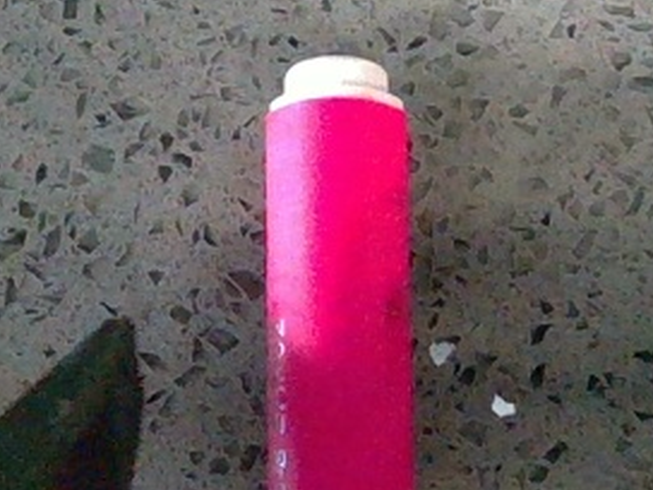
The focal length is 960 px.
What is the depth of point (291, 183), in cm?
9.9
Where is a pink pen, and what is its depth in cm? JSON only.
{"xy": [339, 142], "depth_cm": 9.8}
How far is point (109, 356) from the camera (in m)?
0.10
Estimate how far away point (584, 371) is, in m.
0.10
